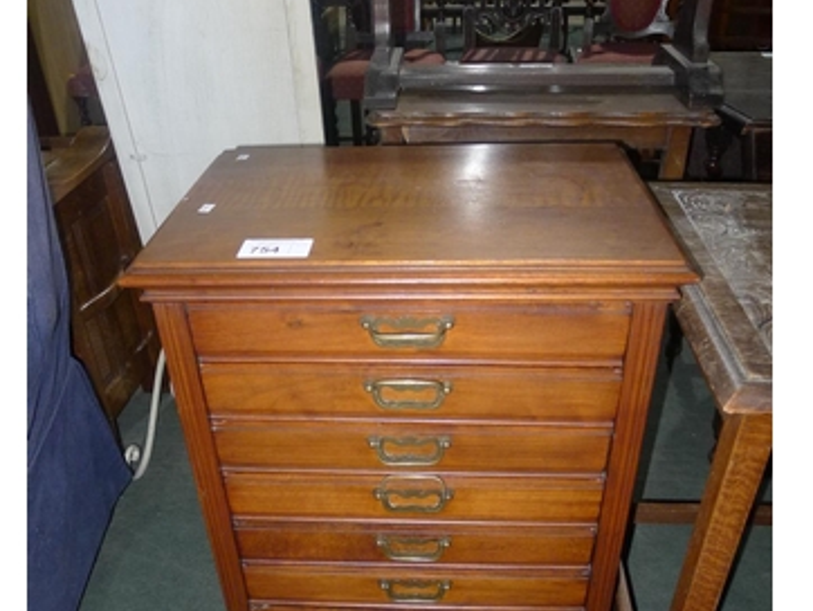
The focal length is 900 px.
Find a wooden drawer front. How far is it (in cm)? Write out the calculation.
Position in the image: (414, 329)
Edge pixels: (194, 329), (625, 329)
Size in the image = 625 - 194 = 431 px
Physical size ≈ 44.0 cm
Depth = focal length × physical size / size in the image = 900 × 44.0 / 431 = 91.9 cm
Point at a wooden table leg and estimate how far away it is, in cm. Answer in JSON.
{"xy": [692, 603], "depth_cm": 101.5}
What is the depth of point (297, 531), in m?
1.093
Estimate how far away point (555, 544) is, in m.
1.077
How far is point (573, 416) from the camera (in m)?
0.972
